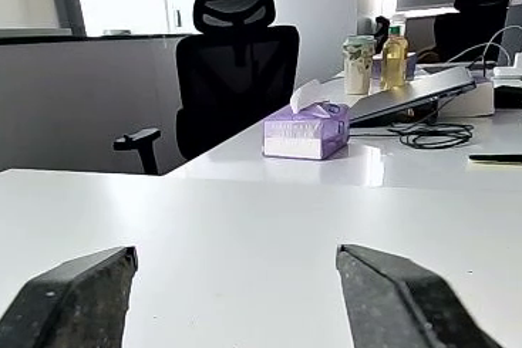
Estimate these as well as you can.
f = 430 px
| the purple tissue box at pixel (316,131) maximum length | 127 millimeters |
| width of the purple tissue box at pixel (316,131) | 70 millimeters |
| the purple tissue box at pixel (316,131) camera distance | 602 millimeters |
